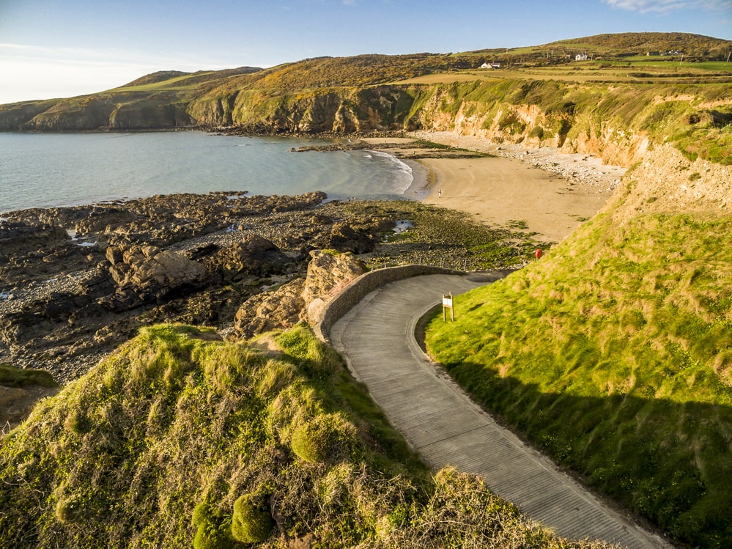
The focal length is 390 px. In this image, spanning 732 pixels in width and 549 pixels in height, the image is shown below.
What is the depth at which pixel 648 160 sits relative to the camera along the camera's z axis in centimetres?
1730

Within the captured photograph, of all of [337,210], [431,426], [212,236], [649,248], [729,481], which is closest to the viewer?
[729,481]

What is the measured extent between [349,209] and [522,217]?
874 inches

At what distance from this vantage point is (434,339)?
16969 mm

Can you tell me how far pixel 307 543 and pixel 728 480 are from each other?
8968 mm

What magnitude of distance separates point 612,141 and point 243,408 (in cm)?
7037

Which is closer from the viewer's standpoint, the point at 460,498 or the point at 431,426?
the point at 460,498

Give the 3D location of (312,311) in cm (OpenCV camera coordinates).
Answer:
(-278, 194, 2042)

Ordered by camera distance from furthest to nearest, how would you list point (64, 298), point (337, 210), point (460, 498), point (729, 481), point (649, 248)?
point (337, 210) > point (64, 298) > point (649, 248) > point (729, 481) > point (460, 498)

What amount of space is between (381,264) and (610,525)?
26921 millimetres

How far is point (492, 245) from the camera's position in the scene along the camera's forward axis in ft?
126

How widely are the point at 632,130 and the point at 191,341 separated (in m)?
68.2

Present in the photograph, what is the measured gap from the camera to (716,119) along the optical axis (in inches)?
654

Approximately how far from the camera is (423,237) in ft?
137

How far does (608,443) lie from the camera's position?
10.4m

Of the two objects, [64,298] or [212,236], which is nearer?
[64,298]

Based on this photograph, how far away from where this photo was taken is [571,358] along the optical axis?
1290 centimetres

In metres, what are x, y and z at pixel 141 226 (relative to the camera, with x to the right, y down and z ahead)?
(-26.41, -5.70, 46.25)

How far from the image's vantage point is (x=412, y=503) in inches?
276

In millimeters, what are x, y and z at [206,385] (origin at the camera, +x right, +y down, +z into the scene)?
(-3825, 2662, 9445)

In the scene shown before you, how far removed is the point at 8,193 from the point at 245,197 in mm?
39707

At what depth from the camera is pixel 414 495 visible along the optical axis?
7.20 meters

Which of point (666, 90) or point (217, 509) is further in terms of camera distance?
point (666, 90)
